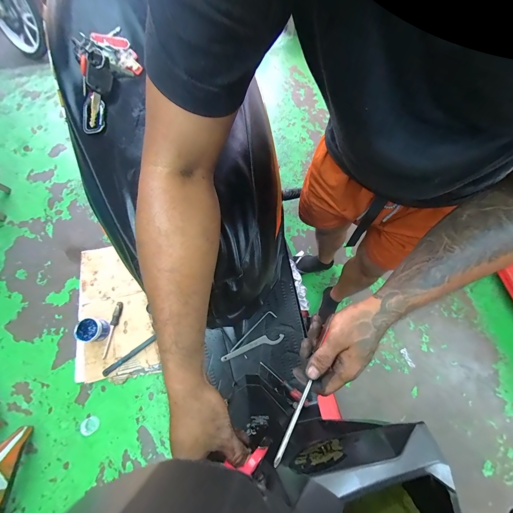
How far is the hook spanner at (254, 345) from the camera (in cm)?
68.8
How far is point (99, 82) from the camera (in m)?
0.356
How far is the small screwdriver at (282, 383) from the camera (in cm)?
66.6
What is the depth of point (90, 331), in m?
1.033
